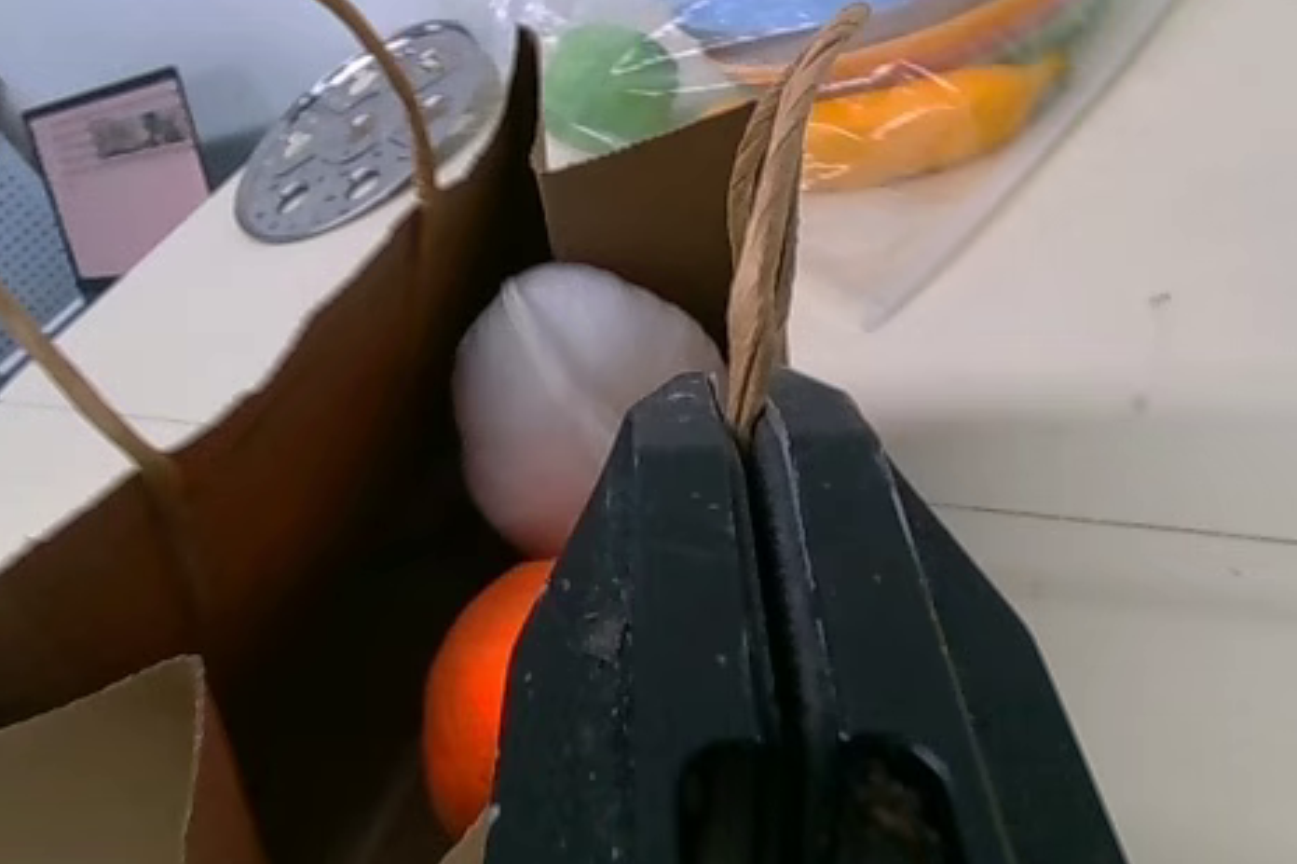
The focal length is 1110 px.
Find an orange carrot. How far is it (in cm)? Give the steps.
Pixel: (482, 680)
Endpoints: (438, 818), (503, 575)
Span in pixels = sqrt((503 - 438)**2 + (818 - 575)**2) = 252 px
True span ~ 5.2 cm
Depth = focal length * true span / span in pixels = 1110 * 5.2 / 252 = 22.9 cm
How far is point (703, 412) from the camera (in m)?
0.09
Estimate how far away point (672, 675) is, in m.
0.06
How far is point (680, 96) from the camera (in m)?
0.50
